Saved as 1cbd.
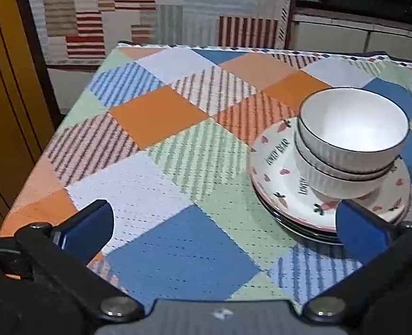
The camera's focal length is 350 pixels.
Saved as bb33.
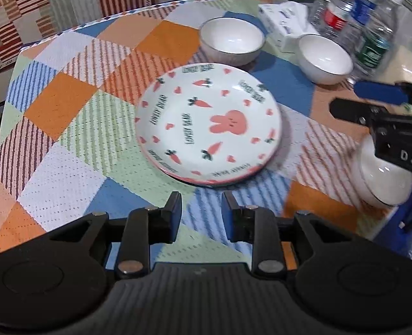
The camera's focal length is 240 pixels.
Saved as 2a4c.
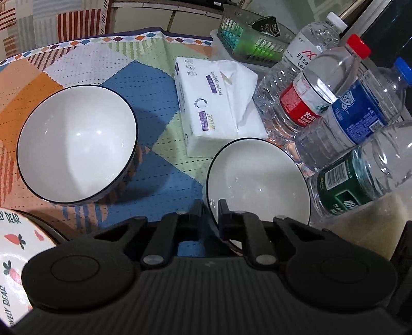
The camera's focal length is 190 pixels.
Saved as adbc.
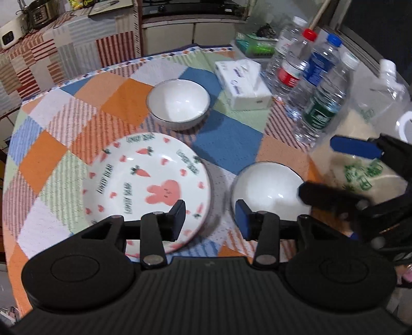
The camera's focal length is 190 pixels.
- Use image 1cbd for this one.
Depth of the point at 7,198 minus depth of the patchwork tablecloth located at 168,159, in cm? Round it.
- 17 centimeters.
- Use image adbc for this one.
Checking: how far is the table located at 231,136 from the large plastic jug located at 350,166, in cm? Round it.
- 24 centimeters.
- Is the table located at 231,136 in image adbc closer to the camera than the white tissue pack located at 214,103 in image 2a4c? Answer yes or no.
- No.
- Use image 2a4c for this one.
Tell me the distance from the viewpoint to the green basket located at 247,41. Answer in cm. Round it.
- 25 centimeters.
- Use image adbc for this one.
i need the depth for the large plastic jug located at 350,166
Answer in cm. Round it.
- 25 centimeters.
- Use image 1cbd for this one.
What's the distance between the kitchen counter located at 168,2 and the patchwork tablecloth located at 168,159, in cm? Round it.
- 109 centimeters.
